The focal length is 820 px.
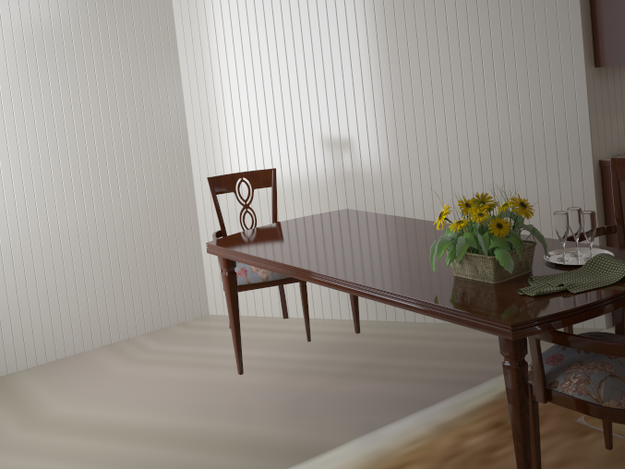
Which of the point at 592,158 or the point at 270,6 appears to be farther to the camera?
the point at 270,6

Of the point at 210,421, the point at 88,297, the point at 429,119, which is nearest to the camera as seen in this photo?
the point at 210,421

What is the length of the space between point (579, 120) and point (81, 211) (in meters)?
2.61

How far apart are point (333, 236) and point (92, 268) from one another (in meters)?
1.84

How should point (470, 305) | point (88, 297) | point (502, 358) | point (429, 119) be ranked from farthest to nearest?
point (88, 297)
point (429, 119)
point (502, 358)
point (470, 305)

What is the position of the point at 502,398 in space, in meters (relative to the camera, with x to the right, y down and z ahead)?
(0.77, 0.66, 3.49)

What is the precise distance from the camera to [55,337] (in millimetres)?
4430

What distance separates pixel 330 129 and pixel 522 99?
1.02m

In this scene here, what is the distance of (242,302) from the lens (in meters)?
4.87

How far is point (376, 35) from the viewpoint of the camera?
4.19 meters

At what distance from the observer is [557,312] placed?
2121 mm

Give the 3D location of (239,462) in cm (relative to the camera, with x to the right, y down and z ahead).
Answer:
(-27, 84, 316)

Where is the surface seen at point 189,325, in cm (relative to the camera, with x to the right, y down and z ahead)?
(-71, 52, 481)

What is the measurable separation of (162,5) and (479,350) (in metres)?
2.53

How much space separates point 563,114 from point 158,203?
2255mm

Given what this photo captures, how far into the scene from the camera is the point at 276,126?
14.8ft

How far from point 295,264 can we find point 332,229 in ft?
1.72

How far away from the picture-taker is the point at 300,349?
4.26 m

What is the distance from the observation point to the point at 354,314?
12.3 feet

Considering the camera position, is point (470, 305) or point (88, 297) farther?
point (88, 297)

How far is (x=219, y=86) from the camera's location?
15.1 ft

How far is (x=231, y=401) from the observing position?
371cm

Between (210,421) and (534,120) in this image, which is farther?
(534,120)
